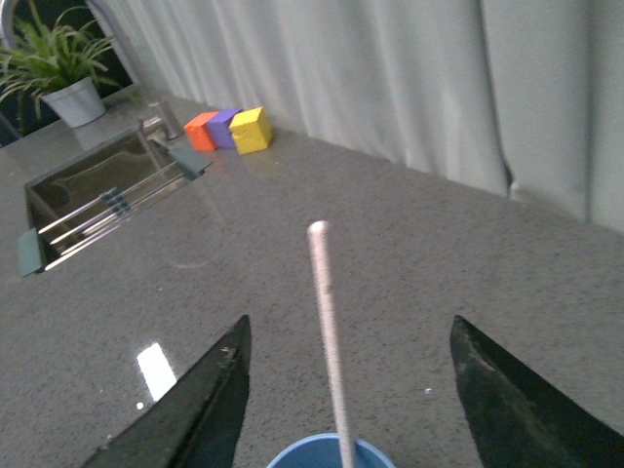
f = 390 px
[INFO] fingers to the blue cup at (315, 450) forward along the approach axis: 3.8 cm
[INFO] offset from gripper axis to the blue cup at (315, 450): left: 0.7 cm / down: 11.9 cm
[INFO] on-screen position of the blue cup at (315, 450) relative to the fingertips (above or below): below
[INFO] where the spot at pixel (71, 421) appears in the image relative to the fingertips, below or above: below
